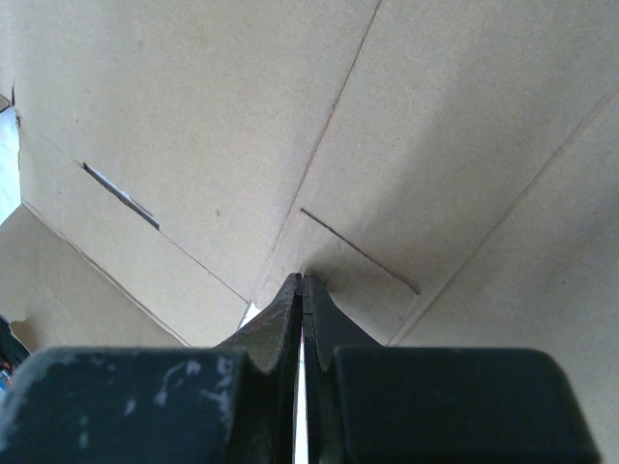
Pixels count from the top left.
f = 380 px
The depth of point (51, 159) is 22.3 centimeters.
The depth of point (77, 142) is 20.4 centimeters.
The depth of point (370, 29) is 11.0 centimeters.
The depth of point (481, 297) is 12.3 centimeters.
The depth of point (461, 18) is 9.9 centimeters.
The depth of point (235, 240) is 16.7 centimeters.
